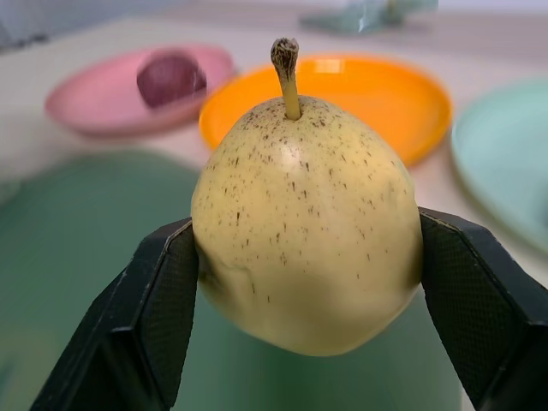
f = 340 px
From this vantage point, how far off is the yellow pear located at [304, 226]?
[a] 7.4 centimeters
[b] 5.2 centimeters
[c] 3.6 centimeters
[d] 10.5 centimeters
a
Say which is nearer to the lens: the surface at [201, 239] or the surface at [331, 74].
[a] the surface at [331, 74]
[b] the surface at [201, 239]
b
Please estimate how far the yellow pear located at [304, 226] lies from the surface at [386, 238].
2.0 centimeters
